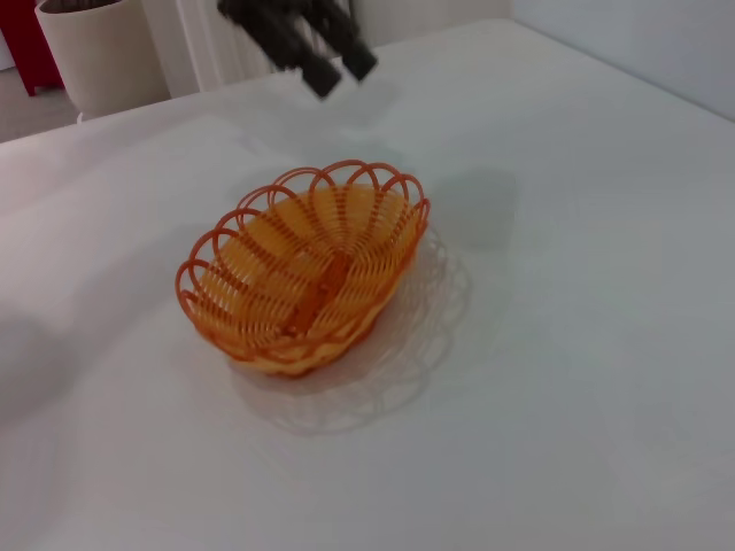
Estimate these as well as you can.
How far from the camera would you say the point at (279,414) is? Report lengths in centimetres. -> Around 34.2 cm.
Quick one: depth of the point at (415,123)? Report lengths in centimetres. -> Around 60.2 cm.
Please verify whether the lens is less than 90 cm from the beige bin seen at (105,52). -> Nope.
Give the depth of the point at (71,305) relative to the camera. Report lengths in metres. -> Around 0.442 m.
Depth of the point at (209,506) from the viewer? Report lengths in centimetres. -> Around 30.4 cm.
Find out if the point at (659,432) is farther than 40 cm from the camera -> Nope.
